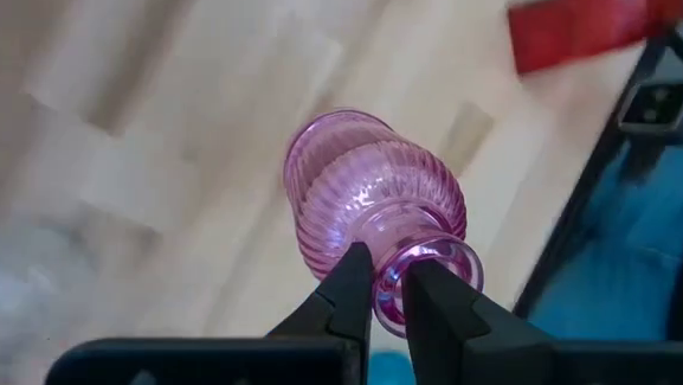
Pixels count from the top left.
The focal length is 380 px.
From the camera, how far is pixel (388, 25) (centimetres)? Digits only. 25.3
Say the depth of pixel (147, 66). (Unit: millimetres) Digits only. 213
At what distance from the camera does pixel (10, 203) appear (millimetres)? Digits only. 203
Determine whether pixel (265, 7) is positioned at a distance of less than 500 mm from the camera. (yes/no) yes
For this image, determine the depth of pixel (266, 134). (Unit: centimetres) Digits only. 23.8
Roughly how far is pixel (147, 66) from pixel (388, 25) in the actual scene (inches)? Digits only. 5.9
